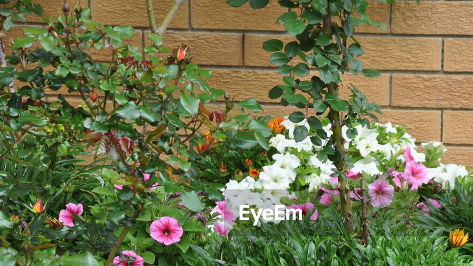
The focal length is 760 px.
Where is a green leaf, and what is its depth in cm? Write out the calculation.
Position in the image: (80, 262)
Endpoints: (60, 260), (97, 264)
Size in pixels = √((97 - 60)² + (264 - 260)²) = 37 px
Actual size ≈ 4.4 cm
Depth = focal length × actual size / size in pixels = 760 × 4.4 / 37 = 90.4 cm
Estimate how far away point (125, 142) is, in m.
0.961
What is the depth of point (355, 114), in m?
1.226
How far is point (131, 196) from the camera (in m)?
0.974
